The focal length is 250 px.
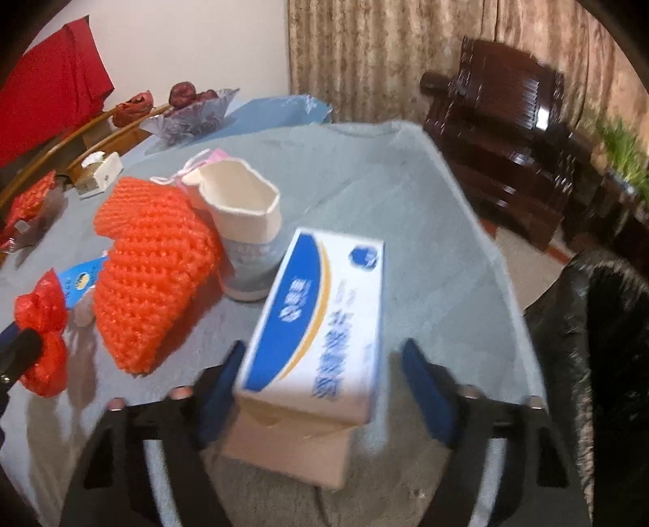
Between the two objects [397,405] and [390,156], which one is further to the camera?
[390,156]

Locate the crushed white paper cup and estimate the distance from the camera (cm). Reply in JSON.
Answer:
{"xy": [243, 227], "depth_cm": 10.6}

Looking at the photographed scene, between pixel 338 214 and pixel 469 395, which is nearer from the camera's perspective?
pixel 469 395

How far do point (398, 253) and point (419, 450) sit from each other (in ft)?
0.43

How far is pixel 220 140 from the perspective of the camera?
33.7cm

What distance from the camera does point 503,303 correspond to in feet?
0.39

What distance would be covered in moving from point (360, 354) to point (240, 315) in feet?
0.29

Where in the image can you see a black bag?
[588, 365]

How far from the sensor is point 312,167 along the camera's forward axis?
0.27 m

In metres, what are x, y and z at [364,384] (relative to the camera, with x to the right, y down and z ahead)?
(0.015, 0.040, 0.085)

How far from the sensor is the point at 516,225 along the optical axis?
0.99 metres

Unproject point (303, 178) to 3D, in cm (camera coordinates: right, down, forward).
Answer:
(-2.3, -10.4, 25.1)

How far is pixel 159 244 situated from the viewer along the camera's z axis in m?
0.11

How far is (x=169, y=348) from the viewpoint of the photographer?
0.438ft

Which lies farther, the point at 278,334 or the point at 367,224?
the point at 367,224

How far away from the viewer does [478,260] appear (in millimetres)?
142

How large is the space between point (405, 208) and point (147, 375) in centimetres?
23.7

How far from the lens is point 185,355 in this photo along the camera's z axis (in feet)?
0.43

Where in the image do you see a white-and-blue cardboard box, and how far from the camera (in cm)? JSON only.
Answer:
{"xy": [325, 324], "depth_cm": 10.1}
